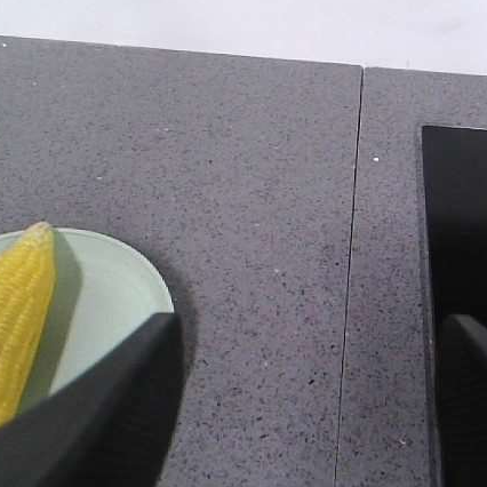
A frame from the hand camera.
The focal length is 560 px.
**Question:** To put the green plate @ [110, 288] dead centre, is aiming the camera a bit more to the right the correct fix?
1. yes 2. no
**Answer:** 2

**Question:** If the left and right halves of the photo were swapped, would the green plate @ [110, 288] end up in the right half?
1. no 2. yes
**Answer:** 2

